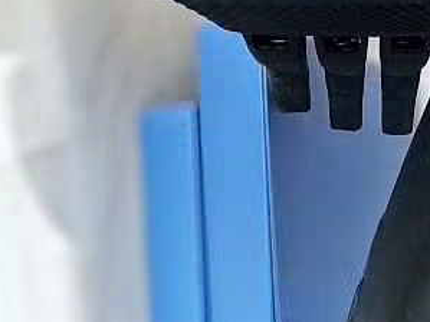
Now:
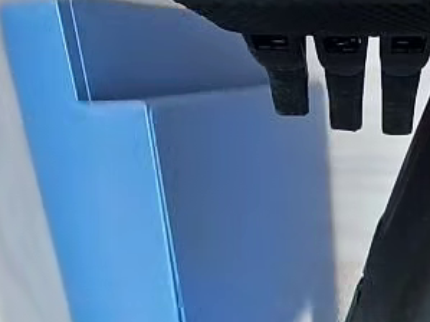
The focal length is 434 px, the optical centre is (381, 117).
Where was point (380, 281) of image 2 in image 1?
on the gripper
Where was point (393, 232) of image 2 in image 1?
on the gripper
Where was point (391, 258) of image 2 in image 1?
on the gripper
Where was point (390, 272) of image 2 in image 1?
on the gripper
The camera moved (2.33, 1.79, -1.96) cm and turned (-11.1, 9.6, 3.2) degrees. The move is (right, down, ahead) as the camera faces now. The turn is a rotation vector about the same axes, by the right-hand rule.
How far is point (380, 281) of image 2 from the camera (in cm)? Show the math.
Match in image 1: it moves with the camera, so can't triangulate
Estimated depth ≈ 8.9 cm
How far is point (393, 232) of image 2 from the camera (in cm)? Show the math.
Match in image 1: it moves with the camera, so can't triangulate
Estimated depth ≈ 8.7 cm
